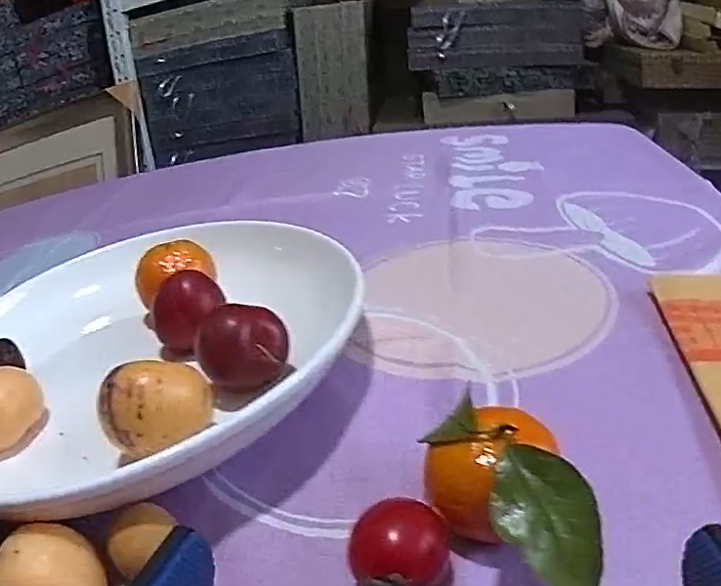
Query: which is nearer, the point at (382, 526) or the point at (34, 142)
Result: The point at (382, 526).
Query: Estimate the distance that separates the point at (592, 172) and the point at (607, 549). Roughly is fine. Write numbers in words.
Result: Forty-two centimetres.
Query: From the camera's point of view, how much farther is the point at (45, 336) than the point at (607, 549)? Roughly is fine. Write numbers in words.
Result: Seventeen centimetres.
